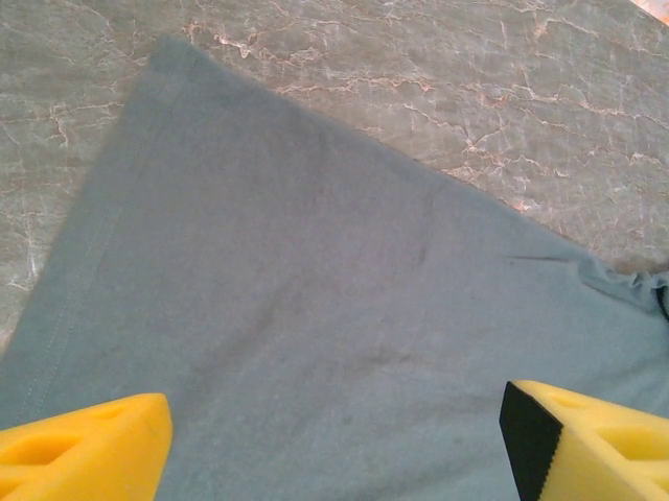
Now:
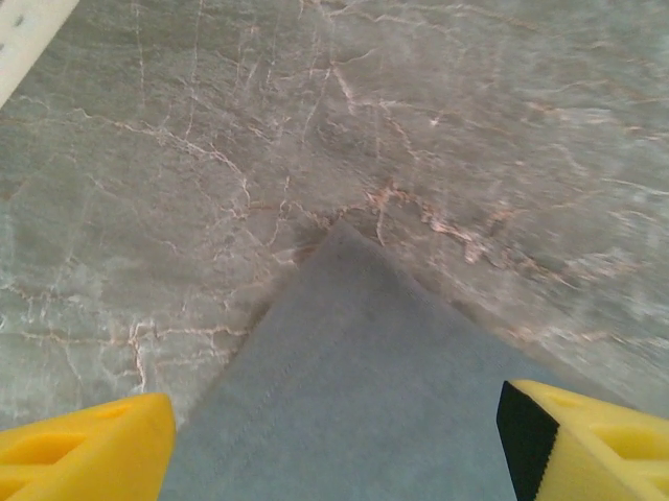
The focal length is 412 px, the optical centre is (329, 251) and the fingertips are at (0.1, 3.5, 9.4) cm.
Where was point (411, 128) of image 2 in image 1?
out of view
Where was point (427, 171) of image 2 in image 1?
[210, 15]
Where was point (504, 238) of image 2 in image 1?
[258, 45]
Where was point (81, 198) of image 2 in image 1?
out of view
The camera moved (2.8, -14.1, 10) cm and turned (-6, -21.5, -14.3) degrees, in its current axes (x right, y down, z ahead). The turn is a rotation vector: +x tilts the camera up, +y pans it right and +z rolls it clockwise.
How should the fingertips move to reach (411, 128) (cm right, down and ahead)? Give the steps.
In image 1: out of view, so can't triangulate
Depth ≈ 12.5 cm
Right of the camera = (x − centre x) × depth / focal length = (411 − 329) × 12.5 / 412 = 2.5 cm
Down from the camera = (y − centre y) × depth / focal length = (128 − 251) × 12.5 / 412 = -3.7 cm
From the fingertips = (right, down, depth) − fingertips = (2.5, -3.7, 12.5) − (0.1, 3.5, 9.4) = (2.4, -7.2, 3.1) cm
Between the fingers? no
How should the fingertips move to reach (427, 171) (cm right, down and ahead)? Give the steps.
In image 1: (210, 15)
Lens distortion: small
With the camera's turn undone = (210, 15) rotated by (6, 21.5, 14.3) degrees = (435, -47)
Parallax in y = -47 − 171 = -218 px
Pixels from centre = -47 − 251 = -298 px
Depth = (focal length × move down − pixels from centre × move ahead) / parallax = (412 × (-14.1) − (-298) × 10) / (-218) = (-5809.2 − (-2980)) / (-218) = -2829.2 / (-218) = 13.0 cm
Right of the camera = (x − centre x) × depth / focal length = (427 − 329) × 13.0 / 412 = 3.1 cm
Down from the camera = (y − centre y) × depth / focal length = (171 − 251) × 13.0 / 412 = -2.5 cm
From the fingertips = (right, down, depth) − fingertips = (3.1, -2.5, 13.0) − (0.1, 3.5, 9.4) = (3.0, -6.0, 3.6) cm
Between the fingers? no
